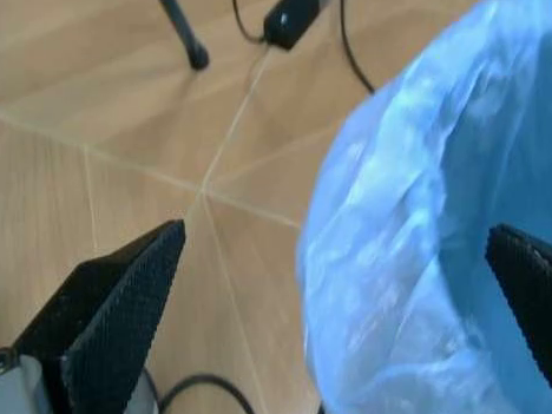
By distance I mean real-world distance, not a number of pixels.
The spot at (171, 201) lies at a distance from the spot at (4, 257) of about 22cm.
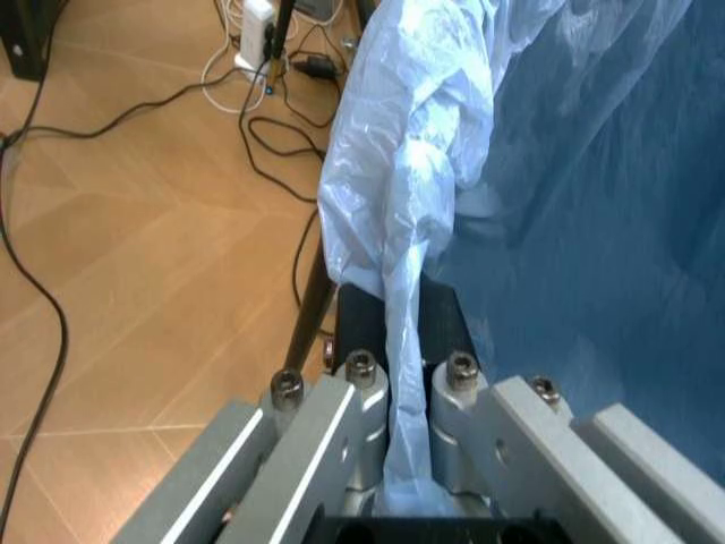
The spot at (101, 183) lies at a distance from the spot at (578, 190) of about 94cm.
